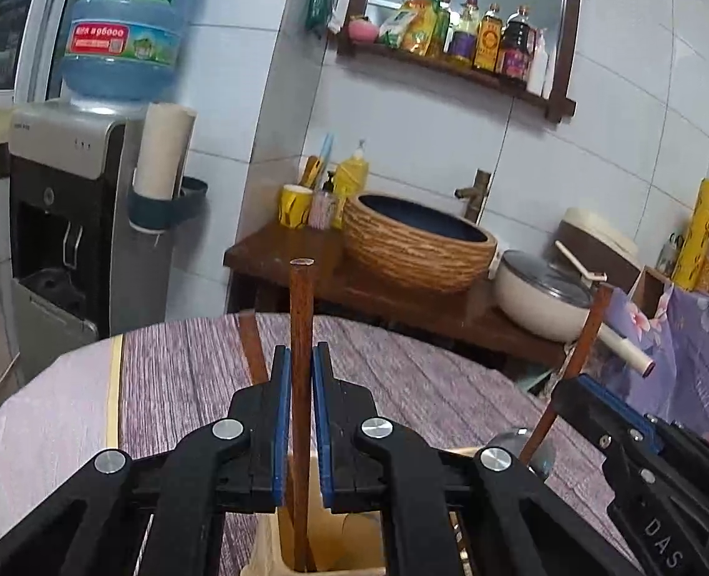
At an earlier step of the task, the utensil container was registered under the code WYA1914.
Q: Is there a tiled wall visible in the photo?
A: Yes, there is.
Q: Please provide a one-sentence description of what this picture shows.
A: A black gripper with blue-lined jaws is positioned around an upright brown stick in a yellowish container on a table, with a basin, a pan and a water dispenser in the background.
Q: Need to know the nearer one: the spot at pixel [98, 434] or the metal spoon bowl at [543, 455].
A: The metal spoon bowl at [543, 455].
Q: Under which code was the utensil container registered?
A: WYA1914
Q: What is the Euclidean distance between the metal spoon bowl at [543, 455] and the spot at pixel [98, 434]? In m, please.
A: 0.356 metres.
